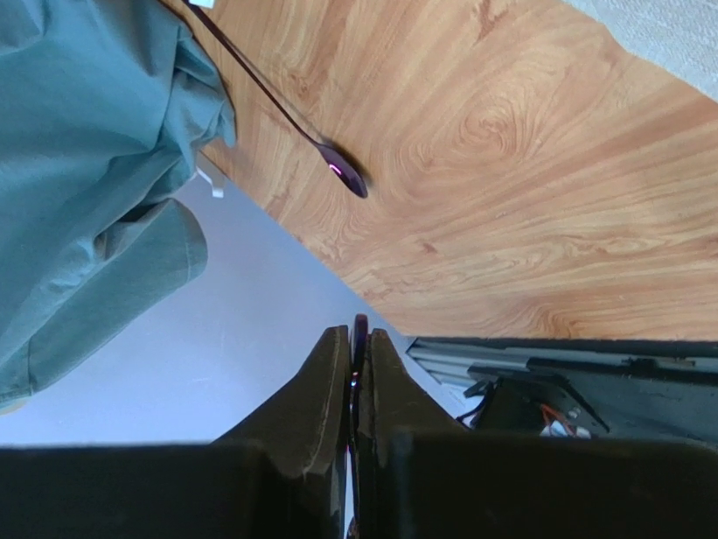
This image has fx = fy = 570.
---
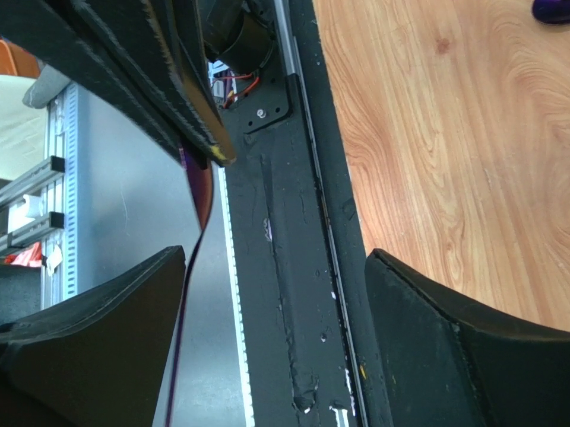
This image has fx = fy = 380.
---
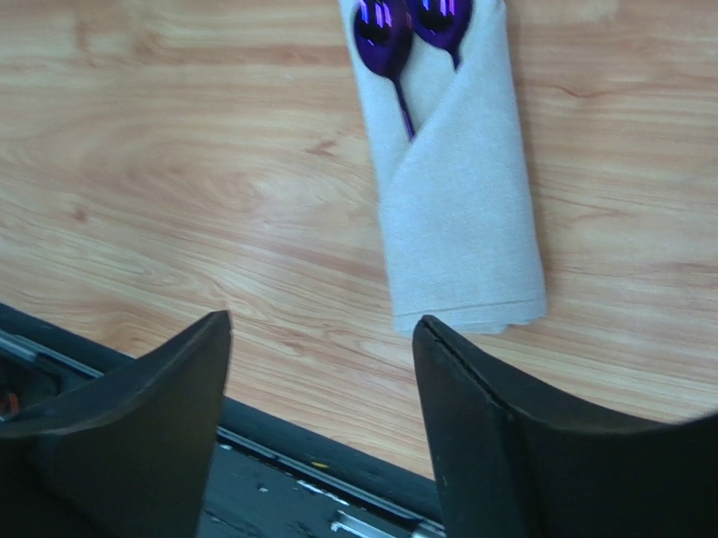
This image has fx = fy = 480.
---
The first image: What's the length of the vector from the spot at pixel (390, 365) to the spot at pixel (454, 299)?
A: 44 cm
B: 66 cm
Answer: A: 44 cm
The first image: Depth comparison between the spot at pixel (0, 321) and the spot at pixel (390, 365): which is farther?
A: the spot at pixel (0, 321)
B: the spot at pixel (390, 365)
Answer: A: the spot at pixel (0, 321)
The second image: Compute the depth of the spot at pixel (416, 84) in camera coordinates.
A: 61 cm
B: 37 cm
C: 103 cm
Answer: B: 37 cm
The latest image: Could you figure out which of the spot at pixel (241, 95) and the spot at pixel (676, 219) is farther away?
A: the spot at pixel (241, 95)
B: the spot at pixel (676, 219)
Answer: A: the spot at pixel (241, 95)
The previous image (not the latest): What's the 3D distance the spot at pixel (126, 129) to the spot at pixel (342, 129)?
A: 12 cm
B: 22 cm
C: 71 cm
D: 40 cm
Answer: D: 40 cm
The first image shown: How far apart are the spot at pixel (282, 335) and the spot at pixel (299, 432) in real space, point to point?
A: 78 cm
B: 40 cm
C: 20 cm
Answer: A: 78 cm
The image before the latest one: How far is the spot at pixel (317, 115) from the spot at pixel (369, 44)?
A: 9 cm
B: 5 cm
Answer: A: 9 cm
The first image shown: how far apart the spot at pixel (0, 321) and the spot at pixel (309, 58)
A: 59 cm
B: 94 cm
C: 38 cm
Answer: C: 38 cm
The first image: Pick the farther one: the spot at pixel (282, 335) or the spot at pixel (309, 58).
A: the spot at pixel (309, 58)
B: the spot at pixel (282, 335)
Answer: B: the spot at pixel (282, 335)
